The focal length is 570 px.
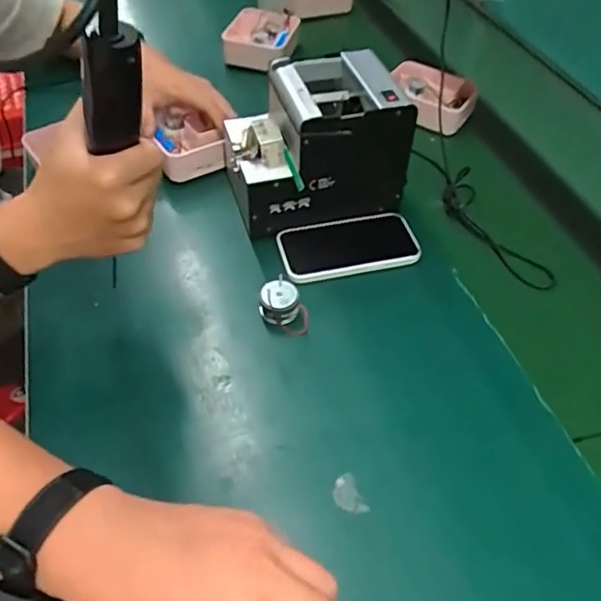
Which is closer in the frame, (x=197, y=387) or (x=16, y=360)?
(x=197, y=387)

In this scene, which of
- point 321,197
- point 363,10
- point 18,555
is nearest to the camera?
point 18,555

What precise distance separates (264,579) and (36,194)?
1.001ft

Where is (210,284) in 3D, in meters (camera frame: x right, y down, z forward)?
(-0.094, -0.017, 0.601)

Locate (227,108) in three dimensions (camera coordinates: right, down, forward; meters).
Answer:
(-0.092, -0.241, 0.722)

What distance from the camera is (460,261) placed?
63.9cm

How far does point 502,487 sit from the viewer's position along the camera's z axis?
448 millimetres

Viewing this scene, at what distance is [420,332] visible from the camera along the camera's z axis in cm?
54.7

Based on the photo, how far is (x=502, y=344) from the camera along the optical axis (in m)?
0.545

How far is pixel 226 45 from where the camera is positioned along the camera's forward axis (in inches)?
34.63

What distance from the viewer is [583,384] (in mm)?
543

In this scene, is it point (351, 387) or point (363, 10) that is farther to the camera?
point (363, 10)

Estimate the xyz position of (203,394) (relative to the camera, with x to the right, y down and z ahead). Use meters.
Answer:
(-0.087, 0.085, 0.520)

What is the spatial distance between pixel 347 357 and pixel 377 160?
0.217 m

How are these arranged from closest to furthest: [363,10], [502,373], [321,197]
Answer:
[502,373]
[321,197]
[363,10]

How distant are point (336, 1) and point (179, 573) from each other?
1.056 meters

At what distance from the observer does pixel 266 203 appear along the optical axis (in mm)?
612

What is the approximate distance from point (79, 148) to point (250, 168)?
0.219m

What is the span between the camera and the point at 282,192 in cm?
60.5

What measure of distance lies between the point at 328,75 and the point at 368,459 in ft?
1.385

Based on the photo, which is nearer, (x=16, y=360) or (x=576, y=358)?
(x=576, y=358)

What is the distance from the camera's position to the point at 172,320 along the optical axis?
1.910ft

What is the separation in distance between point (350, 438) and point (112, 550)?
228mm
